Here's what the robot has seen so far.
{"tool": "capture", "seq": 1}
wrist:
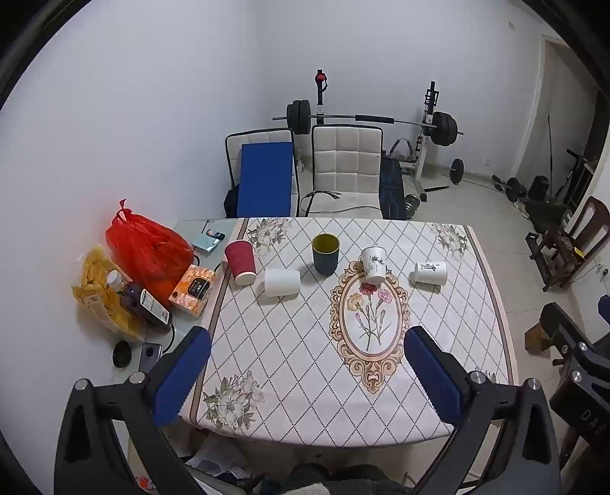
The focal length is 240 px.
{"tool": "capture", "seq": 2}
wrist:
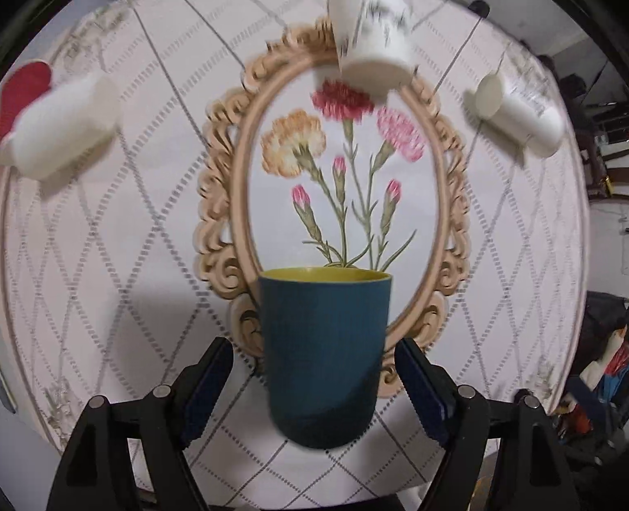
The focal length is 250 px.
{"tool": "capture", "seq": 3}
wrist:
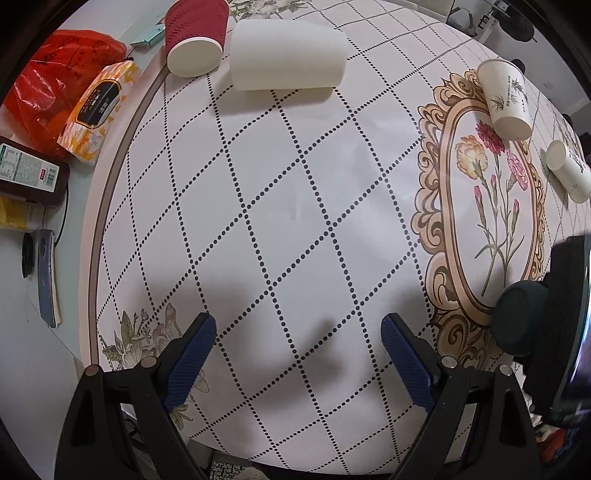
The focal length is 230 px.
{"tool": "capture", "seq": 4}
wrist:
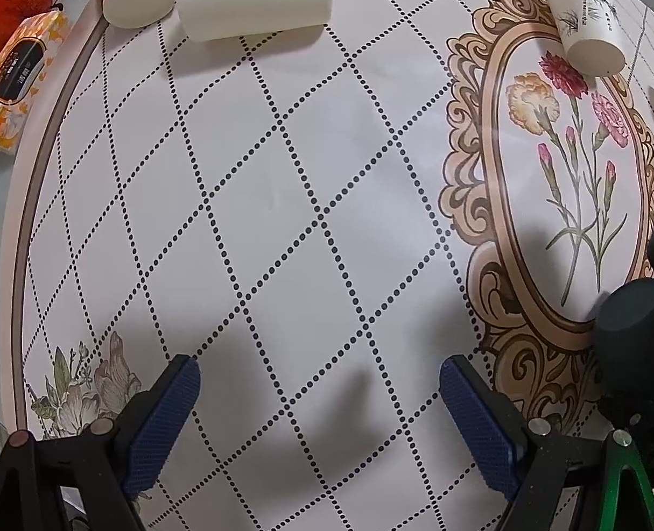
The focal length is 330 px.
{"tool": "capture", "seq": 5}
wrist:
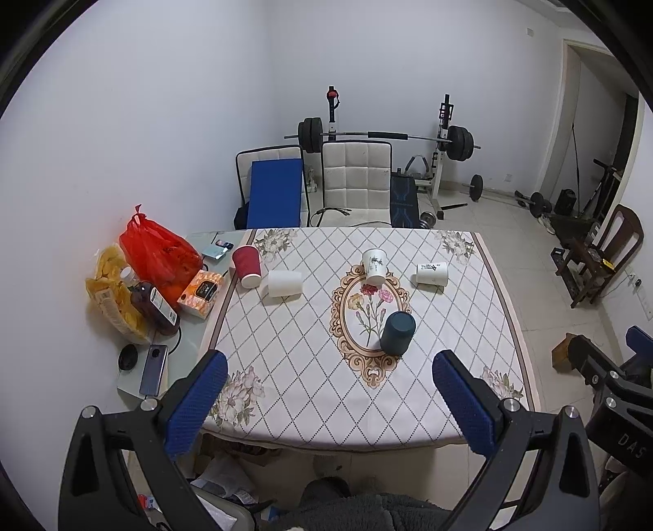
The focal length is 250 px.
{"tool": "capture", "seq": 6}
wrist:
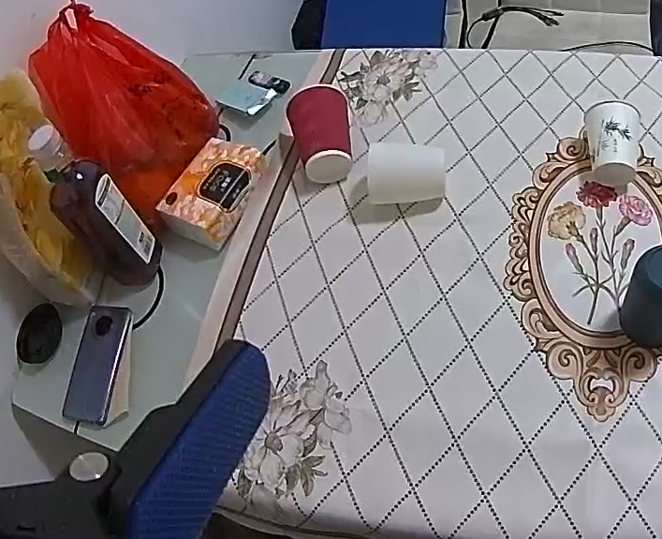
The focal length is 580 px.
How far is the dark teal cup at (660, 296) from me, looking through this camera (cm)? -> 44.7 centimetres
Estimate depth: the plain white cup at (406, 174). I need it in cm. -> 65.3 centimetres
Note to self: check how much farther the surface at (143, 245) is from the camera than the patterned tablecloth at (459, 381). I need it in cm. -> 15.9 centimetres
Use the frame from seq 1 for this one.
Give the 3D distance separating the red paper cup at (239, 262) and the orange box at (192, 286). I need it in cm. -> 15.6 centimetres
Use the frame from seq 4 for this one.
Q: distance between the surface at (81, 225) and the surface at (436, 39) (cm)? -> 28.2 centimetres
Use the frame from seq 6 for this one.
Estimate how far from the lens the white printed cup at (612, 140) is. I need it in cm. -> 59.4 centimetres
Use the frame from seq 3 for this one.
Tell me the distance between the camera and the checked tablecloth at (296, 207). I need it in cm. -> 17.1 centimetres
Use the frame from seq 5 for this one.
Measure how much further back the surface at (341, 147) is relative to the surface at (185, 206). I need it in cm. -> 35.1 centimetres
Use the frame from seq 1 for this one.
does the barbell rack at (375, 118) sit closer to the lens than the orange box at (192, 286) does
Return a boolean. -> False
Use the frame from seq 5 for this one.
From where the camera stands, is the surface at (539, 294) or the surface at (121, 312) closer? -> The surface at (121, 312)
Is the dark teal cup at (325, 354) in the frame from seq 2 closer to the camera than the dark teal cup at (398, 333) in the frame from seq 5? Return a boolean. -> True
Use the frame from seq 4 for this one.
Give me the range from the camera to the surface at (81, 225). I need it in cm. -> 18.6 centimetres
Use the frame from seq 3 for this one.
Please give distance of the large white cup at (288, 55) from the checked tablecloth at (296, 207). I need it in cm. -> 12.3 centimetres
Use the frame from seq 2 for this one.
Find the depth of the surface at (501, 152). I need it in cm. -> 19.2 centimetres
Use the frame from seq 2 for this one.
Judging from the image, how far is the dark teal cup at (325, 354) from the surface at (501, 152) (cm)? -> 26.0 centimetres
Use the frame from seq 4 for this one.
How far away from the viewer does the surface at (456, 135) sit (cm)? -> 17.7 centimetres
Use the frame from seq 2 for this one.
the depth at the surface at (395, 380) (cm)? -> 18.2 centimetres
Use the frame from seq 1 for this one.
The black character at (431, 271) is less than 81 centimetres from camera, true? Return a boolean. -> True
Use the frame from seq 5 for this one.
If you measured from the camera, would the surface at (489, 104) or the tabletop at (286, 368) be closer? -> The tabletop at (286, 368)
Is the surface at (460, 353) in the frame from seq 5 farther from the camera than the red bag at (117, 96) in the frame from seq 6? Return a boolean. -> False
